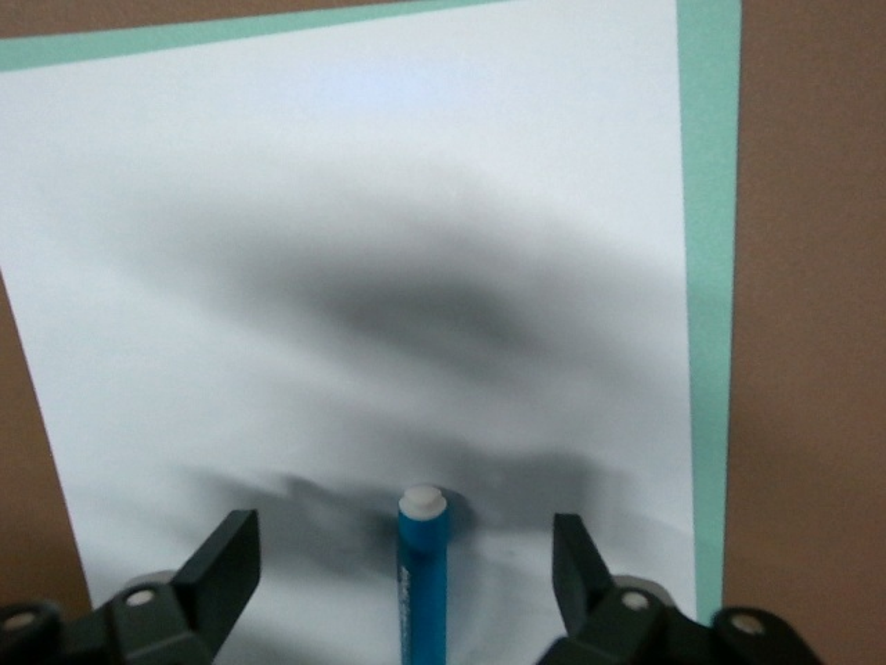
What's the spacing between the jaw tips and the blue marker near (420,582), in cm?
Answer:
2.1 cm
